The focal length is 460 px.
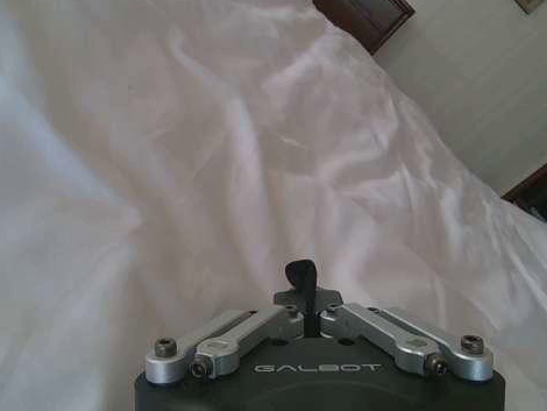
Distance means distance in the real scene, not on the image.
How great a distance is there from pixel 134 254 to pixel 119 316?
0.03 meters

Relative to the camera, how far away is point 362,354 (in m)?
0.14

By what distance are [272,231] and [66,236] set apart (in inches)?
5.43

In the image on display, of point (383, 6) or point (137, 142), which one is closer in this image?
point (137, 142)

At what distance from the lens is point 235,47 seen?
1.585ft

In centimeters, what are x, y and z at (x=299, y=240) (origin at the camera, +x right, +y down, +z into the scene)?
(1.7, 2.2, 29.9)

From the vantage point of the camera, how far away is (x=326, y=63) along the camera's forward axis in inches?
29.68

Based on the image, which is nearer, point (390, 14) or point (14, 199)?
point (14, 199)

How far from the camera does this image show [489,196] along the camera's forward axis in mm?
1345

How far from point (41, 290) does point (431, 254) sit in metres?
0.41

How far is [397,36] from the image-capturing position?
3115 mm

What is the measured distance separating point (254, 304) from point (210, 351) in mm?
101

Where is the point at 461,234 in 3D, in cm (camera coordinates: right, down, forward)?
(25.7, 3.9, 62.4)

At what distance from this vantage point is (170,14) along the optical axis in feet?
1.25

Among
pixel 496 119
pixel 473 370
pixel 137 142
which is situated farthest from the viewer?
pixel 496 119

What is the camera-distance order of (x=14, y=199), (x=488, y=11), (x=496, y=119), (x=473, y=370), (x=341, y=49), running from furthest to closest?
(x=496, y=119) → (x=488, y=11) → (x=341, y=49) → (x=14, y=199) → (x=473, y=370)

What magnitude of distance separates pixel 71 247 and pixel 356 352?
103mm

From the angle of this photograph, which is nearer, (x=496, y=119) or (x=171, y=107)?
(x=171, y=107)

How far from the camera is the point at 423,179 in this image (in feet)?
2.35

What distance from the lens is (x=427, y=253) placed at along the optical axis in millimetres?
466

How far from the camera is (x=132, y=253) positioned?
181 millimetres

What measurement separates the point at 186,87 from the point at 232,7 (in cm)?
29.2

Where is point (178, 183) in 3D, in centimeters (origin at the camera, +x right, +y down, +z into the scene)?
(-4.8, -1.1, 23.5)
